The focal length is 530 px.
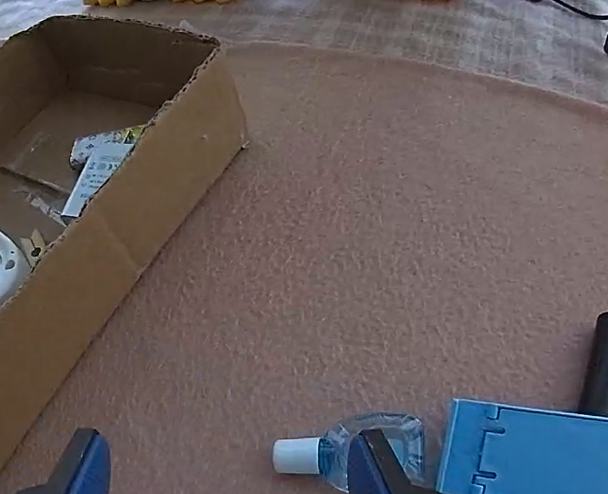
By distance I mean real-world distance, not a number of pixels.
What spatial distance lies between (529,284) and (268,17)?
0.854 ft

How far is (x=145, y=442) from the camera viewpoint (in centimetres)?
20.1

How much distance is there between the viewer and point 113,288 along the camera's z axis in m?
0.226

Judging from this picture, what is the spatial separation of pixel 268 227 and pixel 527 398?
0.459 ft

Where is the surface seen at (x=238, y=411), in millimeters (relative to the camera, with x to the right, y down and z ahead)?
(-25, 65, 205)

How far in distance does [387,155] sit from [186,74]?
11.5cm

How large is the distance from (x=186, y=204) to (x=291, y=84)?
0.356 feet

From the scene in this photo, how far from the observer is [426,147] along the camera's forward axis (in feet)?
0.892

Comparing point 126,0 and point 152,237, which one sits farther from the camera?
point 126,0

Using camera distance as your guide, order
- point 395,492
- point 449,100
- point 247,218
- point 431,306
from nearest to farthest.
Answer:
point 395,492
point 431,306
point 247,218
point 449,100

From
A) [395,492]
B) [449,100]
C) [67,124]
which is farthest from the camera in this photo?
[67,124]

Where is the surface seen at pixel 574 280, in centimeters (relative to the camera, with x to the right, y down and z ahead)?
(12.3, 1.2, 22.0)

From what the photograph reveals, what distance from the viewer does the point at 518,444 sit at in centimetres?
17.4

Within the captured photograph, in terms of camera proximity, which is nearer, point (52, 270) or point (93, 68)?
point (52, 270)

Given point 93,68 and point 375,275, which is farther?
point 93,68

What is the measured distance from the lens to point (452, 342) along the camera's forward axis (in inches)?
8.33

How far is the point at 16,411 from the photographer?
0.194 meters

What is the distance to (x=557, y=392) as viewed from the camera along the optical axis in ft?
0.635

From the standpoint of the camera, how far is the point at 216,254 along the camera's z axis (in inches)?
9.83

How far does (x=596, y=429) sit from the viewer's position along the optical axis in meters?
0.166

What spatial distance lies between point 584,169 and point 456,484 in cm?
17.5

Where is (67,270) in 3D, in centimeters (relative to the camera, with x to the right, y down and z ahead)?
(-9.1, 0.8, 19.3)
